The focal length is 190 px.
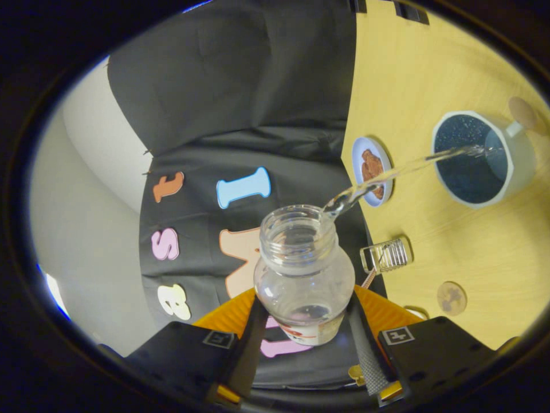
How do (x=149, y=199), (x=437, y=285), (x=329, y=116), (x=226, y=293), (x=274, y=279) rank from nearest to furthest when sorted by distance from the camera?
(x=274, y=279) < (x=437, y=285) < (x=226, y=293) < (x=329, y=116) < (x=149, y=199)

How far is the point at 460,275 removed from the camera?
0.158 metres

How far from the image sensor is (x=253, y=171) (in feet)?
3.006

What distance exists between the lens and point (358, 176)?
531 millimetres

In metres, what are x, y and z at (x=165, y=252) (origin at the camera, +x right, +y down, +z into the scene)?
(-0.623, 0.272, 0.888)

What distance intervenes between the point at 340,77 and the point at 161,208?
4.088 ft

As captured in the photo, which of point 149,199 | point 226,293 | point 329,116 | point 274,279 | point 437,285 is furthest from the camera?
point 149,199

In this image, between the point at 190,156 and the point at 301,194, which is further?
the point at 190,156

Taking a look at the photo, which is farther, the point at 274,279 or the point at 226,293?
the point at 226,293

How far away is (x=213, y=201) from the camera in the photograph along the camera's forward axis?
3.018 ft

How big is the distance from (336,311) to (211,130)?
48.05 inches

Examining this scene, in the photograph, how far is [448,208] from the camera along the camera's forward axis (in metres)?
0.191

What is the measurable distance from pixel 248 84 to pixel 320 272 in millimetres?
942

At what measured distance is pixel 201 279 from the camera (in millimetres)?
770

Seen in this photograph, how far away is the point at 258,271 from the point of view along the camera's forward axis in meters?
0.110

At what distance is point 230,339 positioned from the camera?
0.218 feet

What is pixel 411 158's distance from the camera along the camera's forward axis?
10.54 inches

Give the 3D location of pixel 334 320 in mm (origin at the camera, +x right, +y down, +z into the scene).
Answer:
(36, 88, 99)

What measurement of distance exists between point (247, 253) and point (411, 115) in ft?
2.465

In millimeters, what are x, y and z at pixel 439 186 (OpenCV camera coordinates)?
(249, -41, 207)

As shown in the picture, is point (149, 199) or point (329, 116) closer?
point (329, 116)

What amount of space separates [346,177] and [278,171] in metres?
0.318

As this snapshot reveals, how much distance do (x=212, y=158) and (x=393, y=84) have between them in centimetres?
100.4
